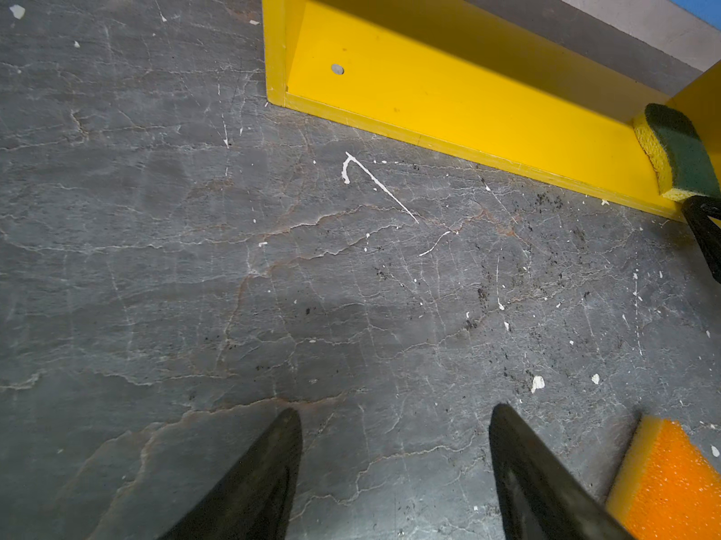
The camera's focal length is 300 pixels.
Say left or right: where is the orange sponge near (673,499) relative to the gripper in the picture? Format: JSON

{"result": "right"}

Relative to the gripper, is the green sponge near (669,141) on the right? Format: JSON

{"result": true}

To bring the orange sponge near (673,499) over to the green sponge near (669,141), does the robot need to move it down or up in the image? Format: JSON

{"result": "up"}

